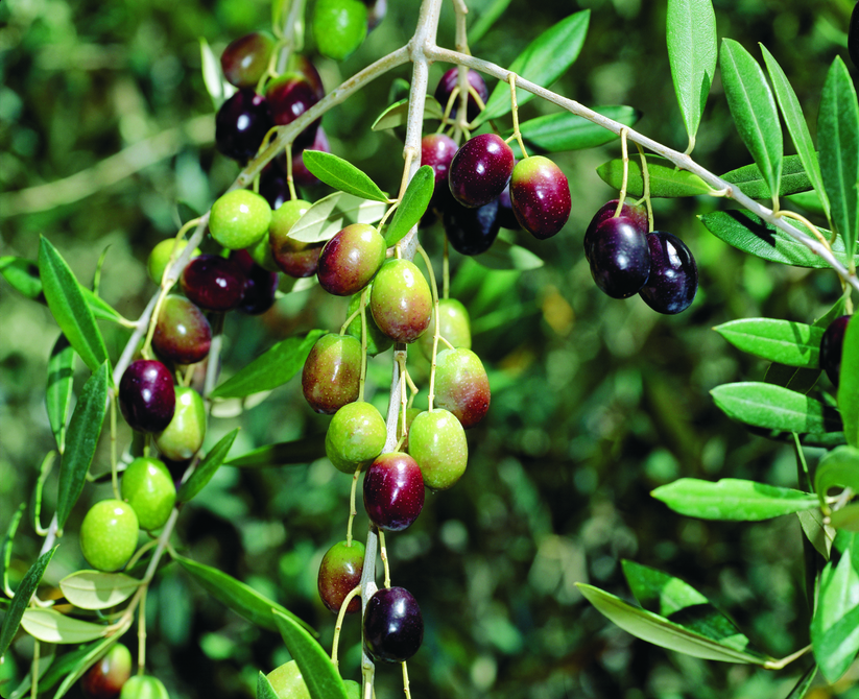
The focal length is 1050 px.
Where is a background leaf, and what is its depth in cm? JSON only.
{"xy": [795, 125], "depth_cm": 26.2}
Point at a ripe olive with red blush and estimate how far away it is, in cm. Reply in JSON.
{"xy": [401, 300], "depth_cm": 25.8}
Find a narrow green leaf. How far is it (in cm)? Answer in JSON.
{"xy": [664, 630], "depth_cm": 27.2}
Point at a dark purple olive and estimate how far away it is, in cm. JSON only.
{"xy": [669, 274], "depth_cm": 26.9}
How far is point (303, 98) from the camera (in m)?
0.327
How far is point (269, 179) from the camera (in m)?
0.335
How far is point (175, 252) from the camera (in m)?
0.325
